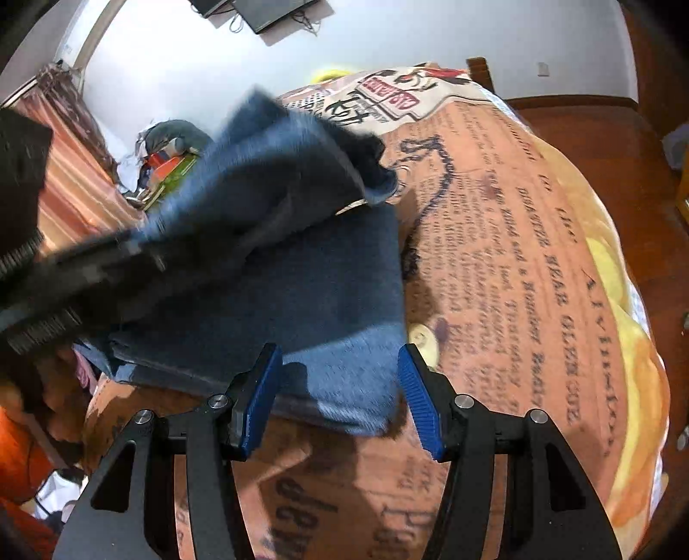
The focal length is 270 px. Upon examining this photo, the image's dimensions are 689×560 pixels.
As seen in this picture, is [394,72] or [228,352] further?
[394,72]

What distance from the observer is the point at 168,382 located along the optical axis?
5.55 inches

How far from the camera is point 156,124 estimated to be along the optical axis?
1.280m

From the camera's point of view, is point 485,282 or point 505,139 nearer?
point 485,282

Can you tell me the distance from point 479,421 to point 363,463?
71 mm

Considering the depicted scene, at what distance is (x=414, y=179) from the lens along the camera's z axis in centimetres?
24.5

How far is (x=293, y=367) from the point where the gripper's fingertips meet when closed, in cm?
2.4

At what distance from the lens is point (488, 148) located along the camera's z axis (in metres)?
0.213

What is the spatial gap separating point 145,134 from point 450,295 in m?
2.083

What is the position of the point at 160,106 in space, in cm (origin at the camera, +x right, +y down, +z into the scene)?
(-127.8, -129.2, 125.7)

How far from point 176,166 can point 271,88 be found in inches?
31.24

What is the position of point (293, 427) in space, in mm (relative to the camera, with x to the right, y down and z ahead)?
(-24, 75, 127)

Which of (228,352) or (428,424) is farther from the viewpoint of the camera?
(228,352)

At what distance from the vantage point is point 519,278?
14.0 centimetres

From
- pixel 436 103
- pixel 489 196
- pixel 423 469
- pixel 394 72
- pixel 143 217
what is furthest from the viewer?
pixel 143 217

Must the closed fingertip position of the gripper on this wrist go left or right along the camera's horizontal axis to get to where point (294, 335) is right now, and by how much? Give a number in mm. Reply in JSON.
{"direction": "left", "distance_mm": 25}

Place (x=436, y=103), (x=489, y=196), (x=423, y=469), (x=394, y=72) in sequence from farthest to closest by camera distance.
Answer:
(x=394, y=72) → (x=436, y=103) → (x=489, y=196) → (x=423, y=469)

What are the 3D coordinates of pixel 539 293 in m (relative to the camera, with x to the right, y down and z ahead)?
(0.124, 0.004, 0.130)

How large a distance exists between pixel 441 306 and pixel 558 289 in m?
0.082

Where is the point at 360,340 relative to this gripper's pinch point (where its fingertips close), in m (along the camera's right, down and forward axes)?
(0.011, -0.008, 0.007)

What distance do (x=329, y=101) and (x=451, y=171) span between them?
0.505 meters

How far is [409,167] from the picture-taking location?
0.262 meters

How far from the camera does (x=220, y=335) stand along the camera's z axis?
146 millimetres

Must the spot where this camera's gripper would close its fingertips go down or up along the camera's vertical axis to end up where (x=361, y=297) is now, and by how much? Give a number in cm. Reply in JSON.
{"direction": "up", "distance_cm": 3.0}

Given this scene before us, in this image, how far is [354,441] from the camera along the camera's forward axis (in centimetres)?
11.7

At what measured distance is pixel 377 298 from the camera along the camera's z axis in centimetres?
14.8

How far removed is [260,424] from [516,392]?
4.80 inches
